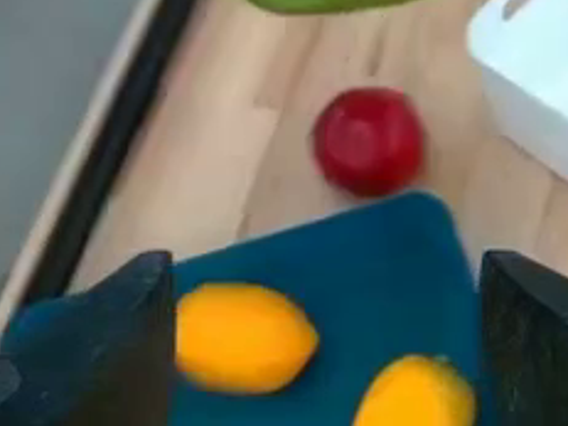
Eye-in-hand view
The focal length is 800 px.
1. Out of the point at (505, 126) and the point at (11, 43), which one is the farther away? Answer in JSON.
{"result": "point at (11, 43)"}
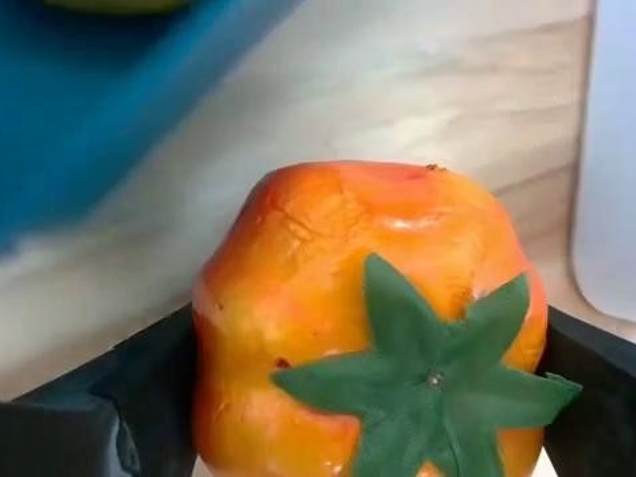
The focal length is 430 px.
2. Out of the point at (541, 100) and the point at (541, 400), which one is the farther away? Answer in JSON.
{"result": "point at (541, 100)"}
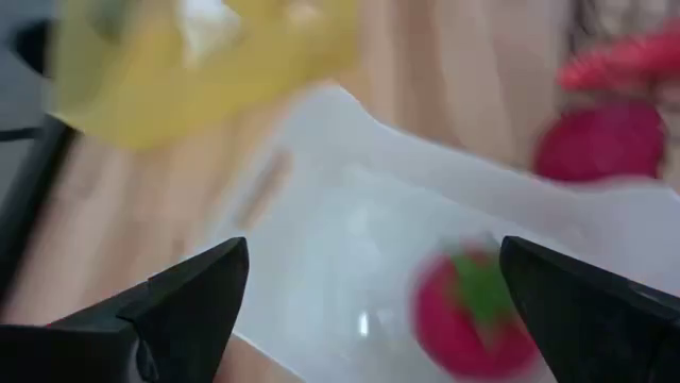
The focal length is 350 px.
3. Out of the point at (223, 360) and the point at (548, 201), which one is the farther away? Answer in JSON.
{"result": "point at (223, 360)"}
